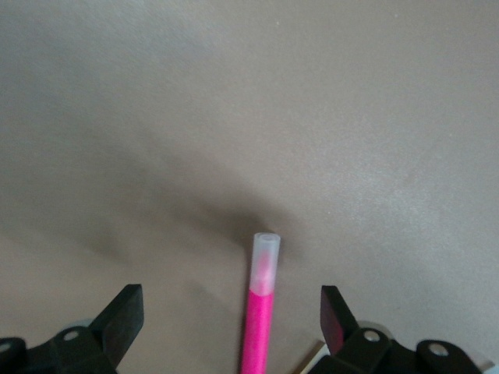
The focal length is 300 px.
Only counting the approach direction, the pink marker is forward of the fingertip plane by 22 millimetres.
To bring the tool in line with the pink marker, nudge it right.
